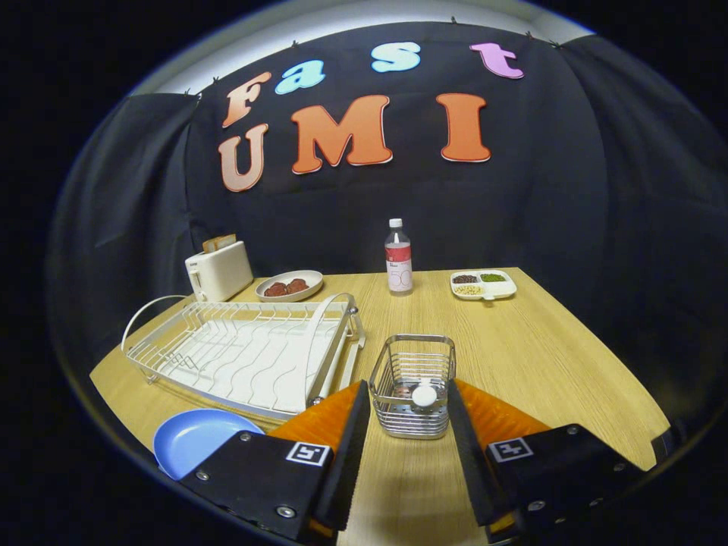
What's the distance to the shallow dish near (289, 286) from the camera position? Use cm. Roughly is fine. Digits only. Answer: 66
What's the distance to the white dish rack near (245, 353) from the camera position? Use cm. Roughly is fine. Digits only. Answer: 38
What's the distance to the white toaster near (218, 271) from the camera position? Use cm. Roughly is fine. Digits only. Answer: 62
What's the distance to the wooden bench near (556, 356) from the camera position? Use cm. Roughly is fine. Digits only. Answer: 26
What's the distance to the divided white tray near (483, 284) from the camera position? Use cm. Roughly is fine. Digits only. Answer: 51
